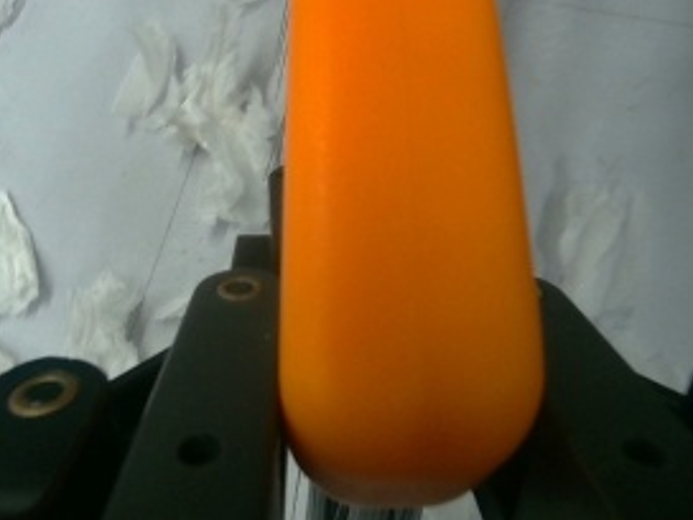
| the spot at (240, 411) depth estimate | 0.06 meters |
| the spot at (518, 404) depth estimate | 0.06 meters |
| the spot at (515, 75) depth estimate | 0.19 meters |
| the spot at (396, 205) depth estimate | 0.06 meters |
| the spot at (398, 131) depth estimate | 0.07 meters |
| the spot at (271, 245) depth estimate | 0.10 meters |
